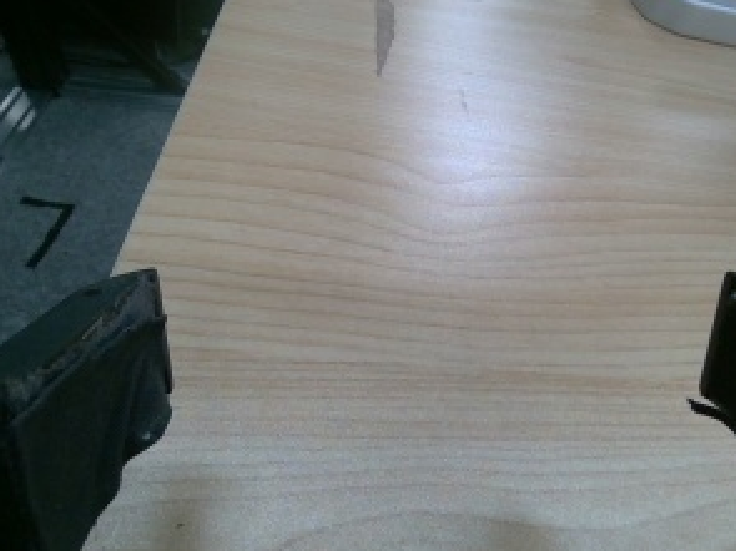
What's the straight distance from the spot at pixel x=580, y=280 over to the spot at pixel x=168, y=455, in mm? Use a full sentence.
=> The Euclidean distance from the spot at pixel x=580, y=280 to the spot at pixel x=168, y=455 measures 122 mm.
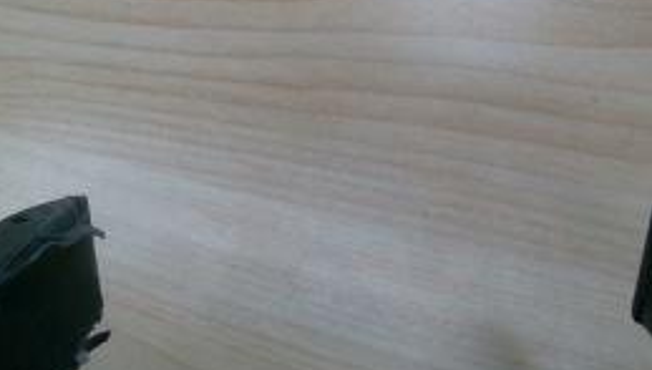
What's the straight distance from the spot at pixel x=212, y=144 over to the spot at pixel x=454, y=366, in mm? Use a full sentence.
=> The Euclidean distance from the spot at pixel x=212, y=144 to the spot at pixel x=454, y=366 measures 77 mm.
